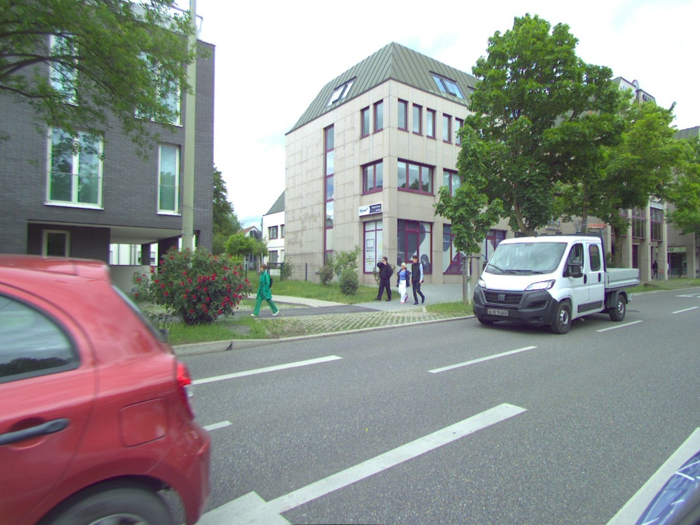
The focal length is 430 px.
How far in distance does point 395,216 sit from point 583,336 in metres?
15.5

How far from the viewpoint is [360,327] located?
9505mm

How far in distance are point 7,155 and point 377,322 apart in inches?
515

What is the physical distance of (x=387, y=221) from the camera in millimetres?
23828

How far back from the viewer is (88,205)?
50.3 feet

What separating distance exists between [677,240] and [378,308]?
144 ft

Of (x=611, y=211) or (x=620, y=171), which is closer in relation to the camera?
(x=620, y=171)

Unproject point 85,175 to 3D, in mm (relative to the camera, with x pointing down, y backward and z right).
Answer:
(-2991, -15294, -9469)

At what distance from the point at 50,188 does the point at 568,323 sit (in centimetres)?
1633

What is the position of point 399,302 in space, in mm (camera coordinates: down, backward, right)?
(1470, -16870, 1918)

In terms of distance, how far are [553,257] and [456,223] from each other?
431 centimetres

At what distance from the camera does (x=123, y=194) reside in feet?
51.8

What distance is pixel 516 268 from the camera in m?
10.3

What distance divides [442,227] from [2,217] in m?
20.7

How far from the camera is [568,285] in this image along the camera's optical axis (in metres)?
9.57

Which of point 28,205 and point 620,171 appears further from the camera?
point 620,171

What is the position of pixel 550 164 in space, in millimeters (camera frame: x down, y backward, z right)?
(-3880, -18058, 8274)

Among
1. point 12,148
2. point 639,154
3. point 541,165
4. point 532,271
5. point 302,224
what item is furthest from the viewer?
point 302,224

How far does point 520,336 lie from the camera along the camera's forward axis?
8.97 metres

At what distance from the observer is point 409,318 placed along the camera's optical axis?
36.5ft

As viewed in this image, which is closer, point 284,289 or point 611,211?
point 284,289

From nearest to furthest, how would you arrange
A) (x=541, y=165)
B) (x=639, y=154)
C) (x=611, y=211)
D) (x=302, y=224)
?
(x=541, y=165), (x=639, y=154), (x=611, y=211), (x=302, y=224)

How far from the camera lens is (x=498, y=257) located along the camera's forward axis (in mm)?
11129
